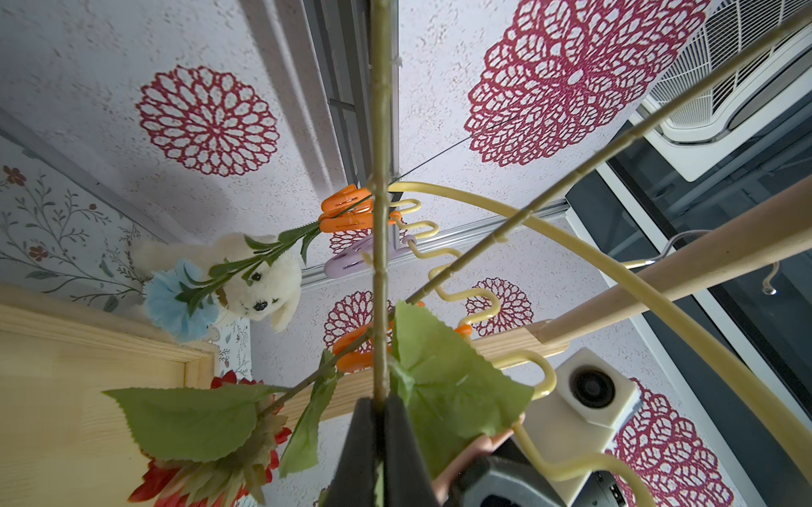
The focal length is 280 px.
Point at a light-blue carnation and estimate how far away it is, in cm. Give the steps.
Location: (176, 302)
Opposite edges: (162, 271), (202, 338)
Apparent size = √((202 - 162)² + (338 - 271)²) = 78 px
Physical size ≈ 9.2 cm
Depth = focal length · physical size / apparent size = 280 · 9.2 / 78 = 33.0 cm
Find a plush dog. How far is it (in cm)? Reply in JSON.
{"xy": [259, 281], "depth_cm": 37.4}
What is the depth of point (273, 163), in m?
0.482
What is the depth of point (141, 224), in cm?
44.5
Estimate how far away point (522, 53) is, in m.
0.424
